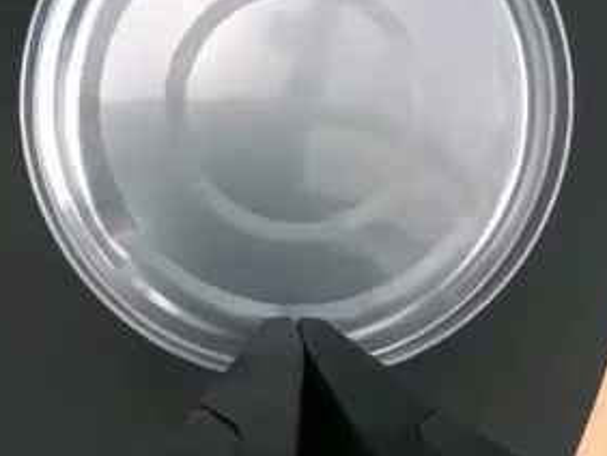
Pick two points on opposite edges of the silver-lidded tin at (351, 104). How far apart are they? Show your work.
True size ≈ 10.7 cm
Edge pixels: (20, 104), (571, 104)
Size in pixels = 571 - 20 = 551 px
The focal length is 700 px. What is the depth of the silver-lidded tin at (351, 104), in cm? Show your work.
Distance = focal length × true size / size in pixels = 700 × 10.7 / 551 = 13.6 cm
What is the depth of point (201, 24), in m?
0.13
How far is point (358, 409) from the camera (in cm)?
7.2
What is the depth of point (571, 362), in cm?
14.4
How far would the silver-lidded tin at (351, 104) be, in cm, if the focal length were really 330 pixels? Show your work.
Distance = focal length × true size / size in pixels = 330 × 10.7 / 551 = 6.4 cm
